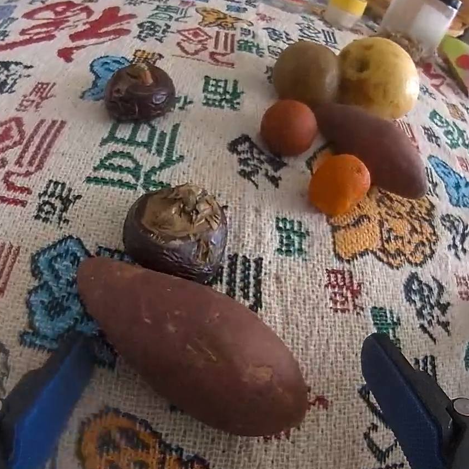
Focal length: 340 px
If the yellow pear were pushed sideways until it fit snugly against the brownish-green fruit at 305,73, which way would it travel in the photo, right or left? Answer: left
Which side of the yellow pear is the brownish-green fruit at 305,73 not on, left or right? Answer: right
